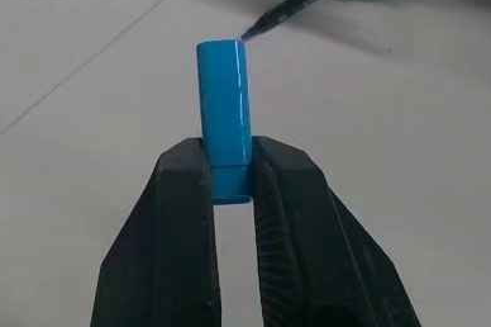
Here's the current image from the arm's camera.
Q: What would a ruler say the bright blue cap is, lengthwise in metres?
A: Approximately 0.034 meters.
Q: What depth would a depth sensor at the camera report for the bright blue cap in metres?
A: That's 0.105 meters.
